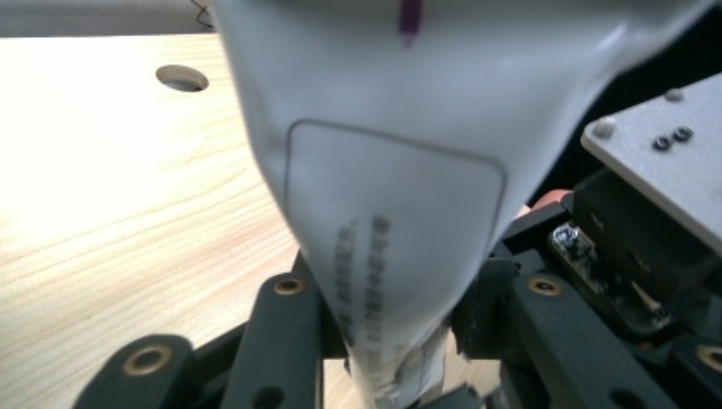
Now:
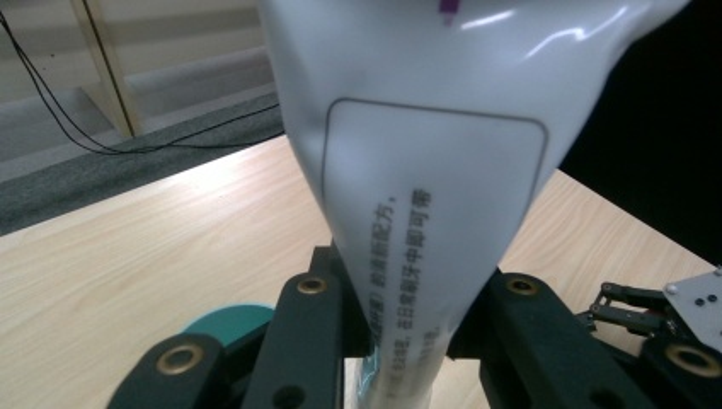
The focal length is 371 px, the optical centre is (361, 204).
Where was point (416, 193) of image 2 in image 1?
moved
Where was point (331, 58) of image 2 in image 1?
moved
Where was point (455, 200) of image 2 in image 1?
moved
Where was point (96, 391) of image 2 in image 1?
out of view
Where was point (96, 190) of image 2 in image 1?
out of view
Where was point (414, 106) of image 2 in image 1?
moved
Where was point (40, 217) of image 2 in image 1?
out of view
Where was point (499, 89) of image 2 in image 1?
moved
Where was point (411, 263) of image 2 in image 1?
moved
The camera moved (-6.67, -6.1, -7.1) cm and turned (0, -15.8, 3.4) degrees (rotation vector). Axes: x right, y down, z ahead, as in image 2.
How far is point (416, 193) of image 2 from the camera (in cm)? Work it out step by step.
Same point in image 1: it moved, so can't triangulate
Estimated depth ≈ 5.7 cm
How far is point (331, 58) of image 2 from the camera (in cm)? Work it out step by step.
Same point in image 1: it moved, so can't triangulate
Estimated depth ≈ 5.2 cm
